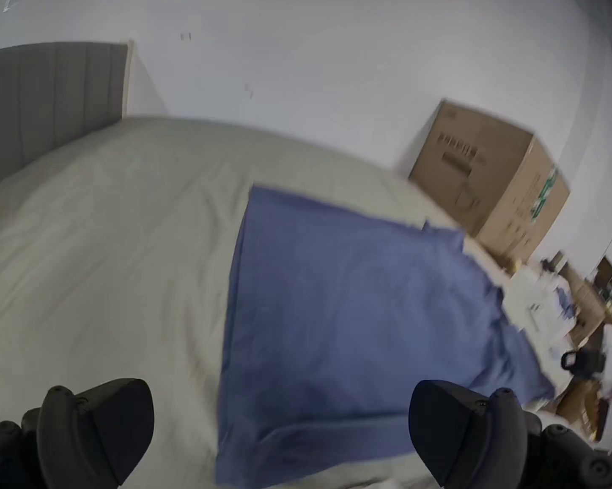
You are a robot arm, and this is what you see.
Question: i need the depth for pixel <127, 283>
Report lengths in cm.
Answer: 21.2cm

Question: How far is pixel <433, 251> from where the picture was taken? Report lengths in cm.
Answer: 50.5cm

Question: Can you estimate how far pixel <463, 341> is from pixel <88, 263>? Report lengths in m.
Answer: 0.541m

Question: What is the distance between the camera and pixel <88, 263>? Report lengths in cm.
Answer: 20.7cm

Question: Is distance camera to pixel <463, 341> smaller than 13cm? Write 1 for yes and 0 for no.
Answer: 0

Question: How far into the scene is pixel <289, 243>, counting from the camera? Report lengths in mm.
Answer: 356mm

